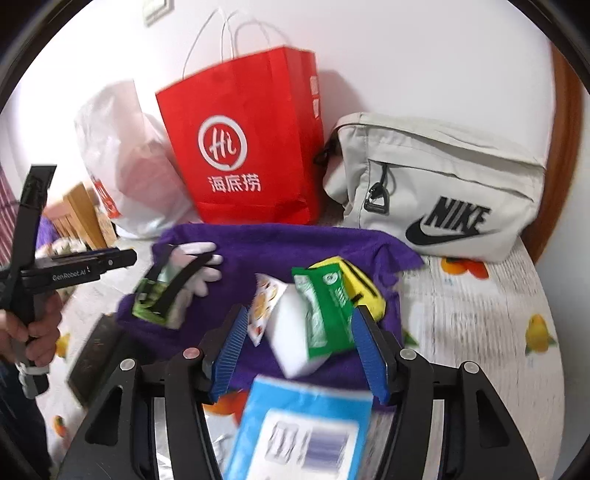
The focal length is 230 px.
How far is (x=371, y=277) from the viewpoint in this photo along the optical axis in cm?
24.1

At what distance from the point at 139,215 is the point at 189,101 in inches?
9.09

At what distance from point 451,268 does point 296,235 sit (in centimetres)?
23.0

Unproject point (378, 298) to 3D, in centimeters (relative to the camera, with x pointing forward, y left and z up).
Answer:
(20.3, -7.5, -4.5)

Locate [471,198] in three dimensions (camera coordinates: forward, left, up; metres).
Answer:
(0.216, -0.212, 0.065)

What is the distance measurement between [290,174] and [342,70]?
0.671 feet

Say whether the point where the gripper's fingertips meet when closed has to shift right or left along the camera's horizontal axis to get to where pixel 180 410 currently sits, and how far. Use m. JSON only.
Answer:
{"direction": "left", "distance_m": 0.036}

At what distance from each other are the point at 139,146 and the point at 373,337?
0.447 meters

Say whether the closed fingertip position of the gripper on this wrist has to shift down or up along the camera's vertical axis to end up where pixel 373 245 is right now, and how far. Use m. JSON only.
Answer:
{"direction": "up", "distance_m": 0.044}

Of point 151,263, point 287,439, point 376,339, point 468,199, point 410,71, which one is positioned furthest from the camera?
point 151,263

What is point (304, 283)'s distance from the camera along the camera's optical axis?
229mm

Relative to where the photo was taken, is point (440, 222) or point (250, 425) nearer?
point (250, 425)

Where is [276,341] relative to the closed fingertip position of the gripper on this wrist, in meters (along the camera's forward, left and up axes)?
(0.064, 0.022, -0.045)

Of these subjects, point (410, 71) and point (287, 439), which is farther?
point (410, 71)

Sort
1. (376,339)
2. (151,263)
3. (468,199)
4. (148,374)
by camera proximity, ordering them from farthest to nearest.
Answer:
(151,263), (468,199), (376,339), (148,374)

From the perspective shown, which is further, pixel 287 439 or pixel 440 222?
pixel 440 222

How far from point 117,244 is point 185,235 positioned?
27.0cm

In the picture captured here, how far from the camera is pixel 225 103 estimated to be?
0.239 m

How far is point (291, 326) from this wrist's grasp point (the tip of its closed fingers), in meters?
0.061

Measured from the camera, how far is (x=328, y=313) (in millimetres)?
189

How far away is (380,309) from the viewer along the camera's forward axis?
19.3cm

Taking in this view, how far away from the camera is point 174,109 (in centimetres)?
25.8

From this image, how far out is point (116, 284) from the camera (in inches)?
12.83

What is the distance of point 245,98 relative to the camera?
231 millimetres

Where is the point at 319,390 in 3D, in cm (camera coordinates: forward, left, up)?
(13.8, -1.4, -9.8)

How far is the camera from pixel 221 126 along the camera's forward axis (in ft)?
0.865

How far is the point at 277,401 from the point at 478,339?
0.754ft
